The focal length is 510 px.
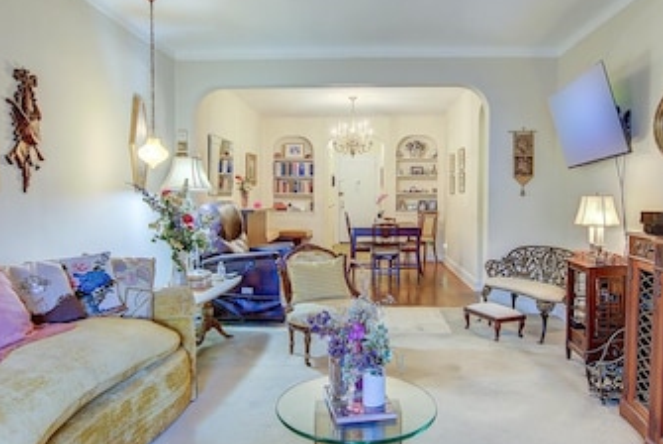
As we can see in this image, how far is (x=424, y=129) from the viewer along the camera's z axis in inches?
366

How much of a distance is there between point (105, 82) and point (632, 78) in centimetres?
395

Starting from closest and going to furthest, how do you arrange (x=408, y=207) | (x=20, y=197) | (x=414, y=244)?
(x=20, y=197), (x=414, y=244), (x=408, y=207)

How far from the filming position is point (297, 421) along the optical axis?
1942mm

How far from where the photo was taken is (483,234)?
17.8 ft

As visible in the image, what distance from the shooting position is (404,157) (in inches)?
374

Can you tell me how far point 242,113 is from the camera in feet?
27.1

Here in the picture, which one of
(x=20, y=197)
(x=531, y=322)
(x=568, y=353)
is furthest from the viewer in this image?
(x=531, y=322)

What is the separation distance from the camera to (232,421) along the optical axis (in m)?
2.84

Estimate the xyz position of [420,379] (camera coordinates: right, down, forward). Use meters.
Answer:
(0.59, 1.04, 3.38)

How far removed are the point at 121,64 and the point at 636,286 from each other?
160 inches

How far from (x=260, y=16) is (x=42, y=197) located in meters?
2.13

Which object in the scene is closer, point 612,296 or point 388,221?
point 612,296

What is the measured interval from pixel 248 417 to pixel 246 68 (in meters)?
3.56

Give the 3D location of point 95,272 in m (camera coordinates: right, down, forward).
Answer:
(-1.38, 0.30, 3.05)

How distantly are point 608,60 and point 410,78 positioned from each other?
1.79 meters

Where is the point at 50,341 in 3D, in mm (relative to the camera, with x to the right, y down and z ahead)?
(-1265, 540, 2356)

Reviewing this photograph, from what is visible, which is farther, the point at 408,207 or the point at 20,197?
the point at 408,207

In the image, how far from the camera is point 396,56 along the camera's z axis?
16.6 ft

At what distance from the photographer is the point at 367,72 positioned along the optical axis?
5.09 m

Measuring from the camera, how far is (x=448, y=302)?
223 inches

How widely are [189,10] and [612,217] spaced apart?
3551 millimetres

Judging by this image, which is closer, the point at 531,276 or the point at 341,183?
the point at 531,276
